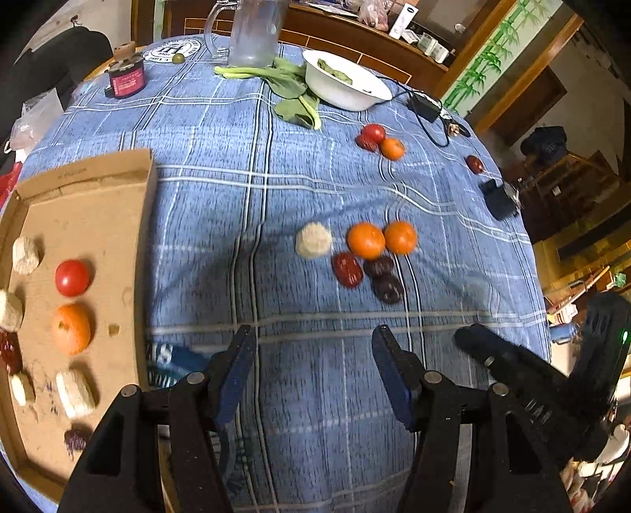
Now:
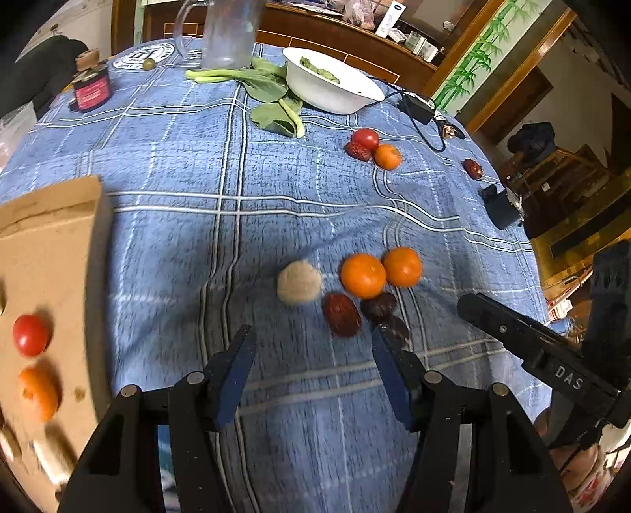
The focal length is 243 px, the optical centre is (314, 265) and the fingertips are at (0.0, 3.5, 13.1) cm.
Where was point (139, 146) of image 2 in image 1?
[178, 129]
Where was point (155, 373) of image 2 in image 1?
[190, 306]
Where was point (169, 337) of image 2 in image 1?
[204, 277]
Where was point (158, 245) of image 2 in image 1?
[198, 208]
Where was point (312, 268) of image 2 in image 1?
[324, 230]
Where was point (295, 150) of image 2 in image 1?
[312, 140]
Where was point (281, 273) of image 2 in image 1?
[300, 232]
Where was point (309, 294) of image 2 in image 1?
[321, 250]
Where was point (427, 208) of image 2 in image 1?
[426, 193]
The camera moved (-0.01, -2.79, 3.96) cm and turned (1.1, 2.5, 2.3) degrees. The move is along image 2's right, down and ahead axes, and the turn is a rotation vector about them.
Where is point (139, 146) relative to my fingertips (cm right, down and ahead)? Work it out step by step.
Match in image 1: (178, 129)
Lens distortion: too large to triangulate
Depth by eye ≈ 15.6 cm
Right of the camera ≈ -15.9 cm
Down from the camera ≈ -10.8 cm
From the fingertips = (right, down, depth) - fingertips = (-15.9, -10.8, 15.6) - (0.0, 3.5, 13.1) = (-15.9, -14.3, 2.5) cm
If I closed now, would that point be between the fingertips? no
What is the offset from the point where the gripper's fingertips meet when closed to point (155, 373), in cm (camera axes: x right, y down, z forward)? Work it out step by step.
Match in image 1: (190, 306)
Lens distortion: too large to triangulate
Depth by eye ≈ 11.3 cm
Right of the camera ≈ -9.6 cm
Down from the camera ≈ 6.5 cm
From the fingertips = (right, down, depth) - fingertips = (-9.6, 6.5, 11.3) - (0.0, 3.5, 13.1) = (-9.6, 3.0, -1.8) cm
If I closed now, would that point be between the fingertips? no
